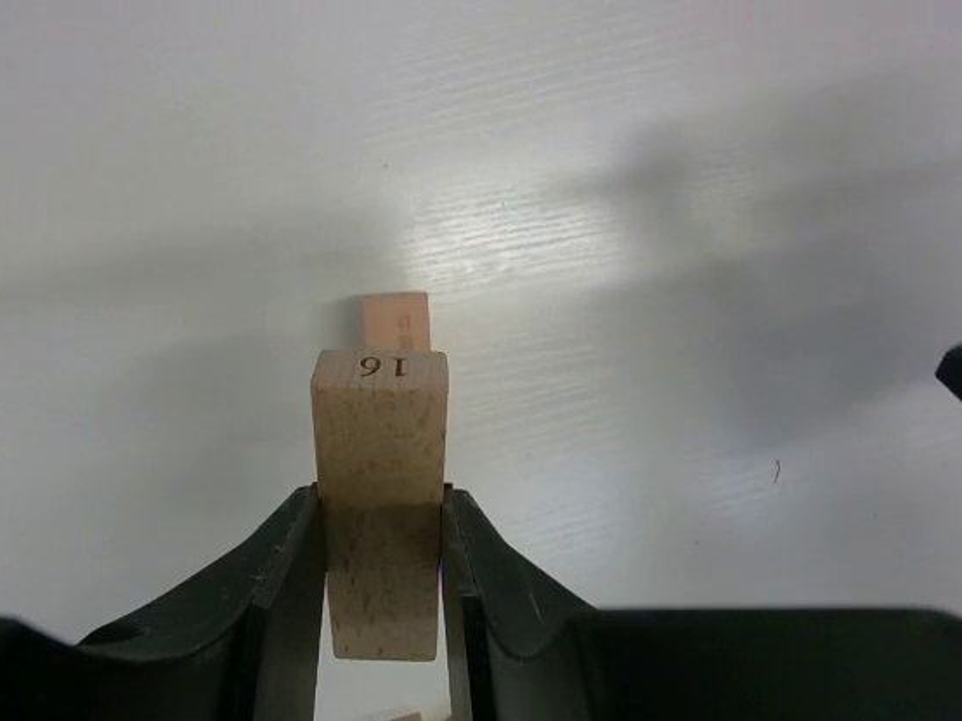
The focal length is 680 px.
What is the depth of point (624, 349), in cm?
30.2
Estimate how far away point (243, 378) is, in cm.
29.5
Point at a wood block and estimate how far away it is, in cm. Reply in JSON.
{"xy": [378, 402], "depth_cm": 12.1}
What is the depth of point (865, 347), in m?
0.308
